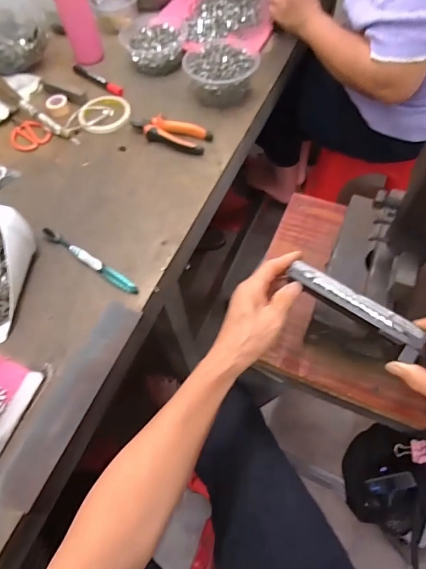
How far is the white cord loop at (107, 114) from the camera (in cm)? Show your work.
Edge pixels: (77, 114), (130, 114)
Physical size across the view: about 10.2 cm
Size in the image = 130 - 77 = 53 px
Focal length: about 370 px
Distance = focal length * physical size / size in the image = 370 * 10.2 / 53 = 71.2 cm
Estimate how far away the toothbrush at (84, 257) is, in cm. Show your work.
Edge pixels: (42, 232), (137, 292)
Physical size across the view: about 16.3 cm
Size in the image = sqrt((137 - 42)^2 + (292 - 232)^2) = 112 px
Distance = focal length * physical size / size in the image = 370 * 16.3 / 112 = 53.8 cm
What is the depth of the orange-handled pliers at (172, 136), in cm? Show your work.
Edge pixels: (133, 121), (209, 142)
Physical size across the view: about 13.9 cm
Size in the image = sqrt((209 - 133)^2 + (142 - 121)^2) = 79 px
Distance = focal length * physical size / size in the image = 370 * 13.9 / 79 = 65.1 cm
